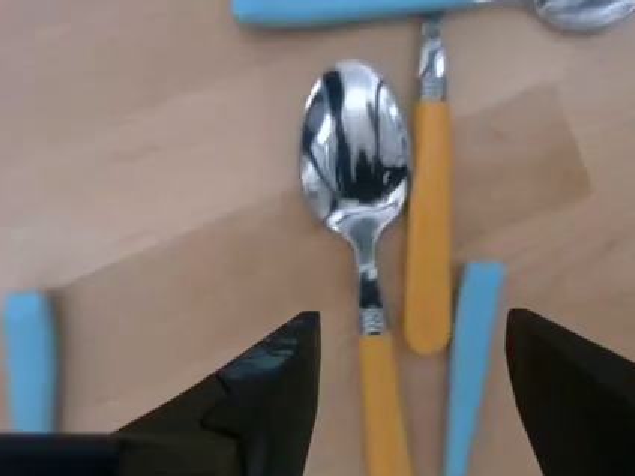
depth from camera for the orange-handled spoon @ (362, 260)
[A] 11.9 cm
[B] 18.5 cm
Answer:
B
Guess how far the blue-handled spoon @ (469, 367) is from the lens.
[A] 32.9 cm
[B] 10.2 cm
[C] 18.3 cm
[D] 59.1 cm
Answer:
C
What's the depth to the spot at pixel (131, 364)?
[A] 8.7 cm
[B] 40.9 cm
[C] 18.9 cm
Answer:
C
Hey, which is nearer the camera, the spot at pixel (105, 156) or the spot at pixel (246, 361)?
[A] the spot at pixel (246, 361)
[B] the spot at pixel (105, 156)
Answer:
A
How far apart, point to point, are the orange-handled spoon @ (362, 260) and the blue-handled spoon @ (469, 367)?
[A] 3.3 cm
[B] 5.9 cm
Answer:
B
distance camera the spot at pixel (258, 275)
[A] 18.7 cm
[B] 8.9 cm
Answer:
A
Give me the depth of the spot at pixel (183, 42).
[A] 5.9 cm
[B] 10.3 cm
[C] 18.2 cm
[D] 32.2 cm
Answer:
C
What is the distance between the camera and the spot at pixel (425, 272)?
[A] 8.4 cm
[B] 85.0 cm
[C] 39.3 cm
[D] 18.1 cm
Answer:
D
